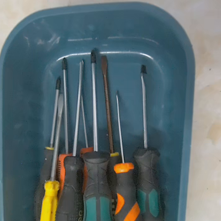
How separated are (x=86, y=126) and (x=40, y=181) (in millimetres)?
77

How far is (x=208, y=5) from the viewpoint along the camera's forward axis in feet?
0.733

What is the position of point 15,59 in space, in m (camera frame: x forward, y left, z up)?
(0.196, 0.087, 0.042)

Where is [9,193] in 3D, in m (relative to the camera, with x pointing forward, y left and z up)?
(0.201, 0.103, -0.079)

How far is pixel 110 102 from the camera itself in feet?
0.772

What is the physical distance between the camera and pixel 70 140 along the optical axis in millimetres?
241

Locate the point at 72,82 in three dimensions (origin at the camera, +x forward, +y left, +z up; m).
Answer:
(0.244, 0.044, 0.028)

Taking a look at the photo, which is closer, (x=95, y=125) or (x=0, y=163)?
(x=0, y=163)

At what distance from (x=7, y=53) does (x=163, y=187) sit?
0.607 feet

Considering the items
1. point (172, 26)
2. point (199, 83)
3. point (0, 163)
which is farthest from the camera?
point (199, 83)

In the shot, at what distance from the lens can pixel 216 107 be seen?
0.218 metres

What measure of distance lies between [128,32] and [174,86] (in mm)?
63

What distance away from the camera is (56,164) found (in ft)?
0.721

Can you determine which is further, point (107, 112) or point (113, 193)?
point (107, 112)

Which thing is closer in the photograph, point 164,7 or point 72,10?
point 72,10

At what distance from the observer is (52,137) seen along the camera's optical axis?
0.237 metres

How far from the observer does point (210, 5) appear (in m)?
0.223

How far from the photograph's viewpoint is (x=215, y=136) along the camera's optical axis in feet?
0.714

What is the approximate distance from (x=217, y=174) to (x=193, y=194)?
0.100ft

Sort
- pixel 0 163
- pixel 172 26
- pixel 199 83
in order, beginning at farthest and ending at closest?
1. pixel 199 83
2. pixel 0 163
3. pixel 172 26

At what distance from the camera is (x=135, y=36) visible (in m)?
0.206

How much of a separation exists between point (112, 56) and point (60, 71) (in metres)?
0.061

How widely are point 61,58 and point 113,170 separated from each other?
0.128 m
